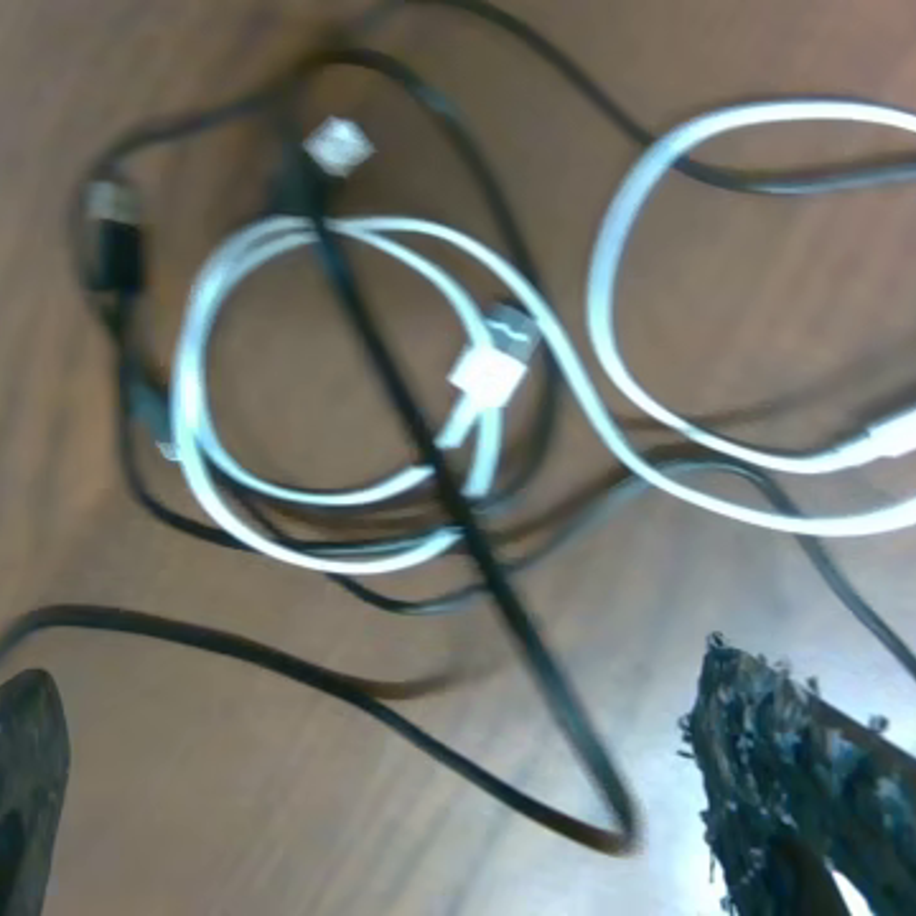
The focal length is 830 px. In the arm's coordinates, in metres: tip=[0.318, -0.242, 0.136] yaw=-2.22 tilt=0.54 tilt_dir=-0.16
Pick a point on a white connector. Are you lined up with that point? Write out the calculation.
White connector: pixel (339, 143)
Spot straight below the gripper: (495, 599)
Offset right in the image ≈ -0.044 m
Offset up in the image ≈ 0.130 m
Image right, in the arm's axes = (cos(yaw), sin(yaw)) = (cos(-2.22), sin(-2.22)) = (-0.605, -0.797)
Image up, in the arm's axes = (-sin(yaw), cos(yaw)) = (0.797, -0.605)
Move = offset right × image right + offset up × image up = -0.044 × (-0.605, -0.797) + 0.130 × (0.797, -0.605) = (0.130, -0.044) m
New position = tip + move = (0.318, -0.242) + (0.130, -0.044) = (0.448, -0.286) m
Length of the move = √(0.130² + (-0.044)²) = 0.137 m
Lined up (within 0.02 m)? 0.137 ≥ 0.02, so no
